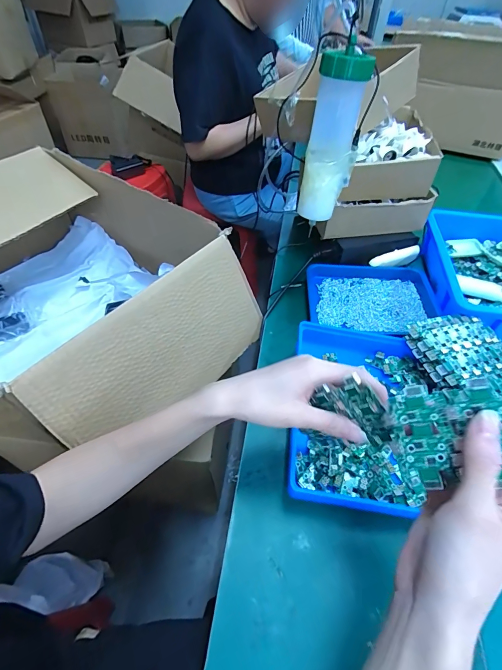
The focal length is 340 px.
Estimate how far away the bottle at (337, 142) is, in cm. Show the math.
Endpoints: (351, 40), (314, 222)
Physical size ~ 24.6 cm
Size in the image = sqrt((351 - 314)**2 + (222 - 40)**2) = 186 px
Depth = focal length * physical size / size in the image = 340 * 24.6 / 186 = 45.0 cm
